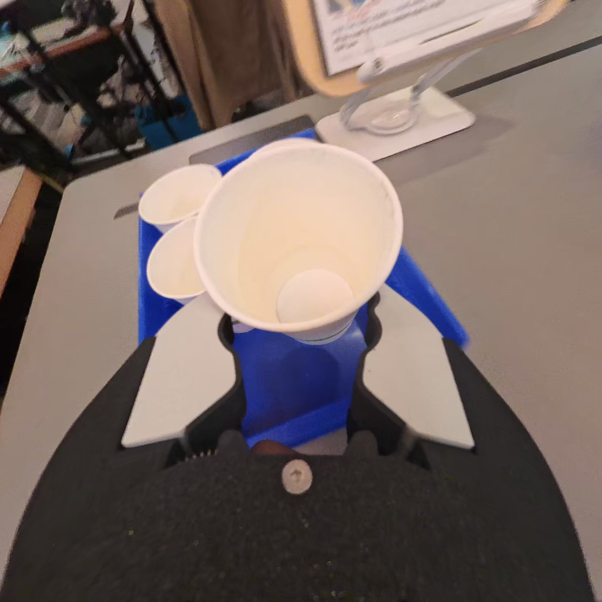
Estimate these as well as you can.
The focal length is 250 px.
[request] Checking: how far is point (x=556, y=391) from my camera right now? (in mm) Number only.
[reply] 218
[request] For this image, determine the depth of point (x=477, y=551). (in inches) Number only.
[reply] 1.6
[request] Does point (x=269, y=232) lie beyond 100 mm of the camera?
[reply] Yes
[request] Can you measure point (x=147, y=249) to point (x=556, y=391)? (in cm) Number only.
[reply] 39.4
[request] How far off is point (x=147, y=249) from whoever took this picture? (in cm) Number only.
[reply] 24.8
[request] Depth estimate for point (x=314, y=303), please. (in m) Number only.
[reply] 0.154
